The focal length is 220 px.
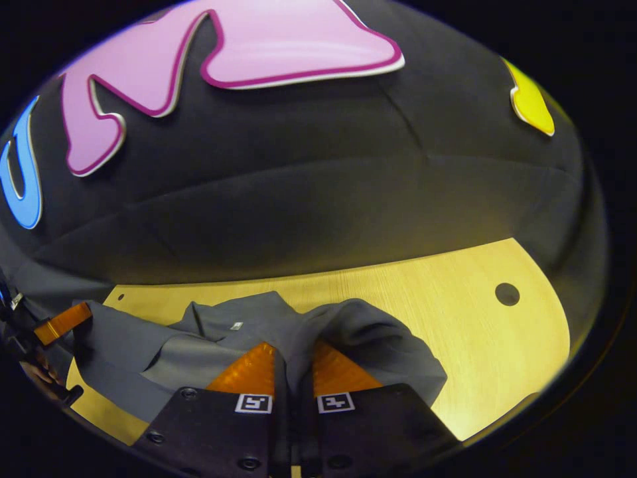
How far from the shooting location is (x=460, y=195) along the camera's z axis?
23.5 cm

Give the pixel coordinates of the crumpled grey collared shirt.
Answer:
(233, 332)

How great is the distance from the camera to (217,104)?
0.398ft

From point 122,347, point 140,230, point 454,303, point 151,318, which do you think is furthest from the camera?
point 151,318

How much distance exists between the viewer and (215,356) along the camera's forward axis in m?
0.127

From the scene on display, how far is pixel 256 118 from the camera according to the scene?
0.460ft

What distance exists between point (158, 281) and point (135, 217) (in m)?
0.244

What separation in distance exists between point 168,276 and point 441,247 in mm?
525

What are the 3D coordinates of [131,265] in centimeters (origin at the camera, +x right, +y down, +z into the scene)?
(-37.4, 6.0, 30.5)

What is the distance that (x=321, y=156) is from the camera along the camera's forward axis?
0.181 meters

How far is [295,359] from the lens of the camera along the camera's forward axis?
0.110 m

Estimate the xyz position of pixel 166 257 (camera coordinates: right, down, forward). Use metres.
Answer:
(-0.249, 0.035, 0.287)

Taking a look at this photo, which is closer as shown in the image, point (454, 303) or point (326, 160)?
point (326, 160)

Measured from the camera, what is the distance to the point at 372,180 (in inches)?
8.28

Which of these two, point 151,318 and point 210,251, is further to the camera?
point 151,318

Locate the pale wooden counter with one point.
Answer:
(458, 332)

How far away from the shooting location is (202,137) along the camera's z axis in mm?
142

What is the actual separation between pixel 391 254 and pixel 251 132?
11.13 inches

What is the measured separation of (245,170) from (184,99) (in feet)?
0.319
